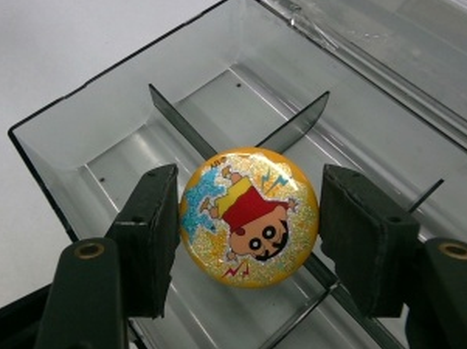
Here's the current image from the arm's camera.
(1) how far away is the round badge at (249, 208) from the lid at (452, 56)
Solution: about 16.8 cm
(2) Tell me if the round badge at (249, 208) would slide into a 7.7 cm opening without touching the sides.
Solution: yes
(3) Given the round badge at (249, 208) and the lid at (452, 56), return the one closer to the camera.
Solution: the round badge
